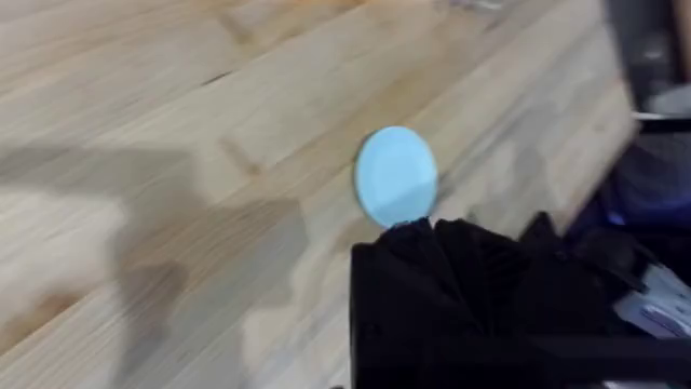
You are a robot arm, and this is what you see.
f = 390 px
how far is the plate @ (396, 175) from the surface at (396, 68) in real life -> 12.4 cm
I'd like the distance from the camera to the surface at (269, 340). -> 35.6 cm
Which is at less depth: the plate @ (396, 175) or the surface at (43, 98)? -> The surface at (43, 98)
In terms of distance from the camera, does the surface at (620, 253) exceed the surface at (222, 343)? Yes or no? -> Yes
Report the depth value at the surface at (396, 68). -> 45.3 cm
